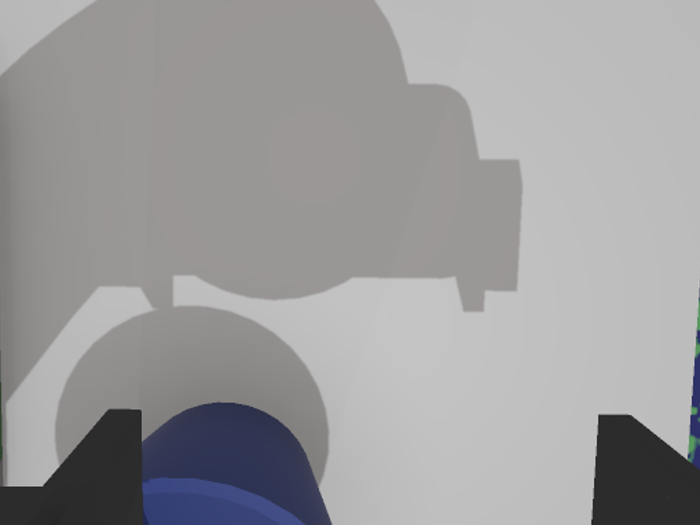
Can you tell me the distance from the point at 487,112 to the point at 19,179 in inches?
5.33

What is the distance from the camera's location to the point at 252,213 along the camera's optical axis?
207mm

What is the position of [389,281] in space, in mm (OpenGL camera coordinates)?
(12, -5, -212)

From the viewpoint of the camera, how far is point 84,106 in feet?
0.66

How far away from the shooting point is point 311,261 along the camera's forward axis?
0.689 ft

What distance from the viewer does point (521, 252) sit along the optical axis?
0.698ft

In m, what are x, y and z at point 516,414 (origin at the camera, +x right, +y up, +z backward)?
(0.050, -0.046, -0.220)

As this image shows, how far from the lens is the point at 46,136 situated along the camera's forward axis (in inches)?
7.91

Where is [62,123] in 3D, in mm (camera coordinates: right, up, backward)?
(-82, 40, -201)

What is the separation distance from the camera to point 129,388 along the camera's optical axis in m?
0.21

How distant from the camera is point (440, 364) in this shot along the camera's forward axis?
8.52 inches

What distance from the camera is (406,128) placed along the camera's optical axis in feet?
0.68

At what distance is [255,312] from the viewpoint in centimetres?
21.1

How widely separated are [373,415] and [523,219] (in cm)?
7.4

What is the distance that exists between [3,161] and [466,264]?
13.7cm

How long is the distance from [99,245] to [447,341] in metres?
0.11
